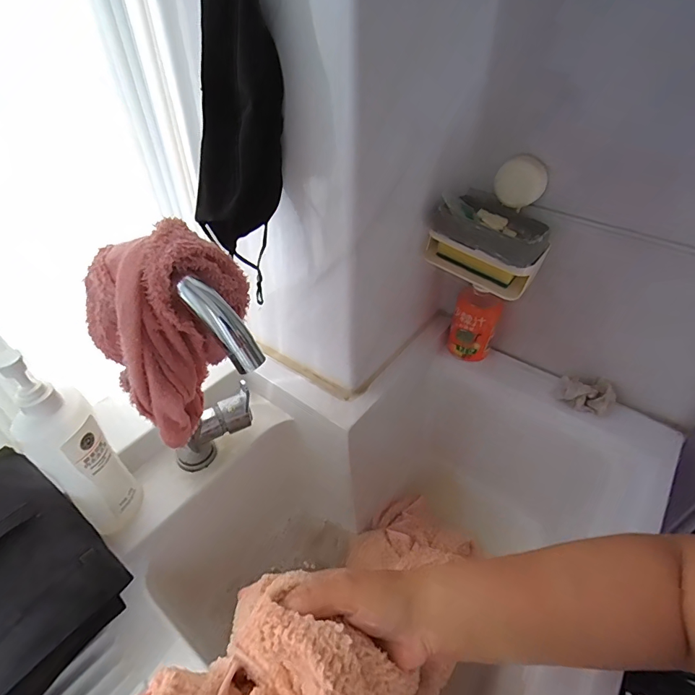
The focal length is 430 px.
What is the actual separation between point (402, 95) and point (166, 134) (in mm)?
262

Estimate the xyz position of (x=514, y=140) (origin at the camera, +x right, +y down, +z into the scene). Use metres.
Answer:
(0.164, -0.203, 0.419)

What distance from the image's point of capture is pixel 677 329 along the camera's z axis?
0.500 meters

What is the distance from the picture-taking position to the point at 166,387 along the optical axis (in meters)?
0.320

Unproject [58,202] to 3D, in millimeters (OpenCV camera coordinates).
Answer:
(-328, -165, 485)

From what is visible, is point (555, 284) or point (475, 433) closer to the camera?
point (555, 284)

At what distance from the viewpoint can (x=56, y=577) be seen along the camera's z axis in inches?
14.40

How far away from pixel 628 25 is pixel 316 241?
0.362 metres

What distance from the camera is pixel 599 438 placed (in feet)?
1.794

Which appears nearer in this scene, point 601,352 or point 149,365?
point 149,365

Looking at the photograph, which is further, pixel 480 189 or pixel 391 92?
pixel 480 189

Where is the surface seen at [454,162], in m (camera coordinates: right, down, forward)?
(0.125, -0.215, 0.497)

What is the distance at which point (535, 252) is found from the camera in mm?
446

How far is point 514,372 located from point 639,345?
0.500ft

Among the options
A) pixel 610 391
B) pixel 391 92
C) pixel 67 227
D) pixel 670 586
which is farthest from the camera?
pixel 610 391

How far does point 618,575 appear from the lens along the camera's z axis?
293 mm

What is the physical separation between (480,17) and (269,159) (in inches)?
8.07

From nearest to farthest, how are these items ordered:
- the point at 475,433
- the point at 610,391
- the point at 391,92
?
the point at 391,92 < the point at 610,391 < the point at 475,433

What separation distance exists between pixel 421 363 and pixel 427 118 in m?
0.311

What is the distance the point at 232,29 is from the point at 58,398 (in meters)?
0.342

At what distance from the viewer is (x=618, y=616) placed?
0.951 feet

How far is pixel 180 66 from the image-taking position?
1.526 feet

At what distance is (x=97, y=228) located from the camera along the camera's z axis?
1.654 feet
